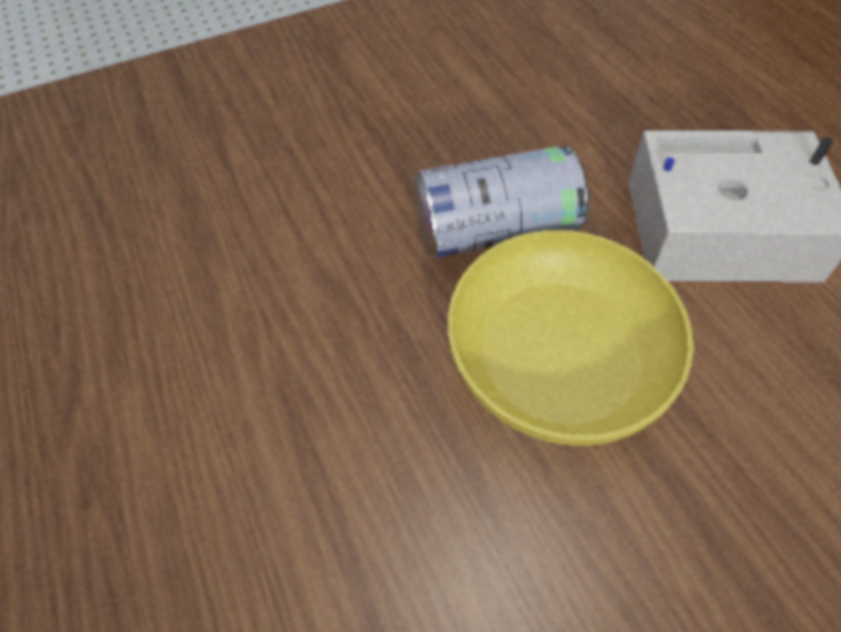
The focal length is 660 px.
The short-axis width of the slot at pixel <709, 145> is 17mm.
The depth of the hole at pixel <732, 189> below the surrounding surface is 13mm.
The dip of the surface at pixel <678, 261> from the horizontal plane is 90°.
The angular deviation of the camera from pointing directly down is 32°.
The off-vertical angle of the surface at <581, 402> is 90°.
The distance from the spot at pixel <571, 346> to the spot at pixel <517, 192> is 114mm.
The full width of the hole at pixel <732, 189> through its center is 22mm.
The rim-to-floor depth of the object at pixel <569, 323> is 33mm.
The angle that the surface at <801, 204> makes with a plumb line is 90°.
